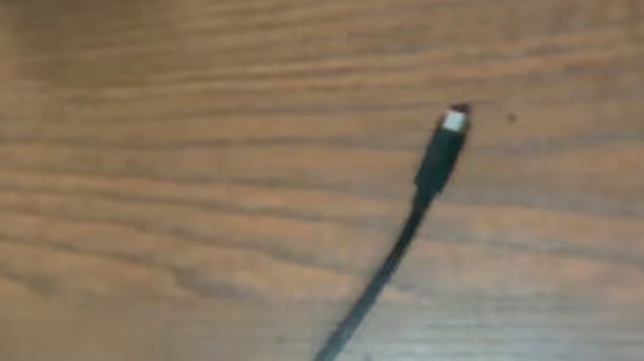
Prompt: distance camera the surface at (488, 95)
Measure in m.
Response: about 0.263 m

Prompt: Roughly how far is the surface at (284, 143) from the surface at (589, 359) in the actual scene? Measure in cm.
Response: about 13.3 cm

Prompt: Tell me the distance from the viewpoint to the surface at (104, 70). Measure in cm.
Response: about 32.0 cm

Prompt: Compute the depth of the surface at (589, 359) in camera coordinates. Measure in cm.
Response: about 25.4 cm

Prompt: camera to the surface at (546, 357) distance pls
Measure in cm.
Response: about 25.9 cm

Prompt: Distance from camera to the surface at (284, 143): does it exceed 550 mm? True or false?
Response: false

